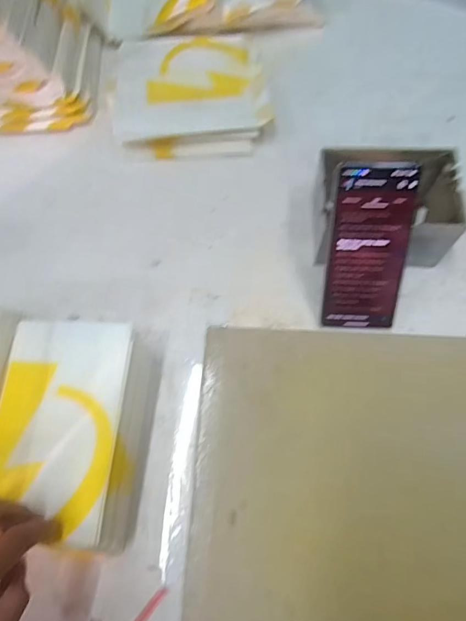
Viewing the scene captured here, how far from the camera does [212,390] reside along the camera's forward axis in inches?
16.49

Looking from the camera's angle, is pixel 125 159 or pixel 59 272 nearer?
pixel 59 272

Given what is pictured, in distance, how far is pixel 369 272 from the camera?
0.406m

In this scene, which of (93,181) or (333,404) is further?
(93,181)

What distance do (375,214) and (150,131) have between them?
0.323 m

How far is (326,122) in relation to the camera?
539 mm

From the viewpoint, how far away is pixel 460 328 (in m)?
0.436

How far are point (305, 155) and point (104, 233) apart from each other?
0.884ft

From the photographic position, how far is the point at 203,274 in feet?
1.549

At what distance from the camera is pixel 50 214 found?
508 mm

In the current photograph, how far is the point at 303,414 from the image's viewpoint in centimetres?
40.3

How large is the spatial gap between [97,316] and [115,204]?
0.151 meters

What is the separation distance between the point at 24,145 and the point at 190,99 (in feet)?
0.746

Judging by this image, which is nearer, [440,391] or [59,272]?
[440,391]

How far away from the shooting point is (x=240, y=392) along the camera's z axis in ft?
1.357

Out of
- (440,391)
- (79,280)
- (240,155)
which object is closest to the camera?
(440,391)

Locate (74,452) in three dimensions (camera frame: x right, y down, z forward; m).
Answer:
(-0.131, 0.117, 0.340)

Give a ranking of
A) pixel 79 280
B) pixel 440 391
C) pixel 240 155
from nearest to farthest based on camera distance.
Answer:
1. pixel 440 391
2. pixel 79 280
3. pixel 240 155

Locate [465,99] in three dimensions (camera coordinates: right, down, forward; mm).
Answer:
(310, -281, 550)

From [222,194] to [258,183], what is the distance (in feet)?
0.153

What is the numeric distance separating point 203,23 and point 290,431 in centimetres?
57.1

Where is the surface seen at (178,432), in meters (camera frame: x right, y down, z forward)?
(-0.054, 0.120, 0.406)

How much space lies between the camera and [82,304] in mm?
469
